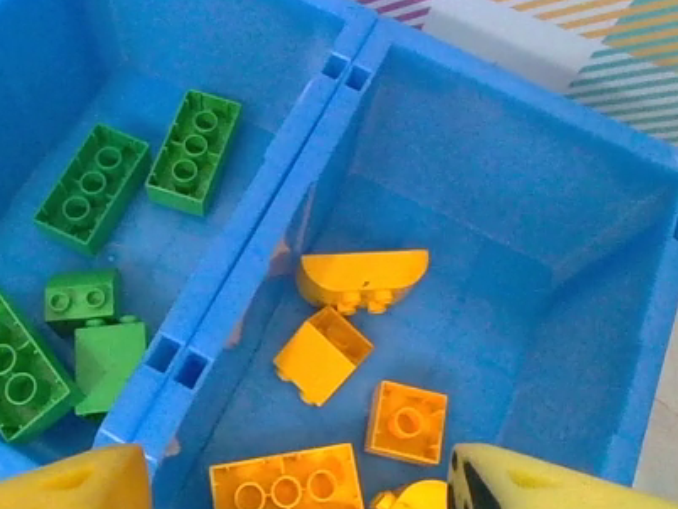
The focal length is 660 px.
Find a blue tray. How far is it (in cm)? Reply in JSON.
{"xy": [554, 214], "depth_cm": 32.4}
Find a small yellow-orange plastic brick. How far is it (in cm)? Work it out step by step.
Location: (299, 489)
Endpoints: (215, 505), (358, 479)
Apparent span = √((358 - 215)² + (505 - 479)²) = 145 px
Actual span ≈ 6.3 cm
Depth = focal length × actual span / apparent span = 660 × 6.3 / 145 = 28.7 cm
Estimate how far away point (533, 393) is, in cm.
31.3
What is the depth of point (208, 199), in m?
0.35
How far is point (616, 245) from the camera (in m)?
0.30
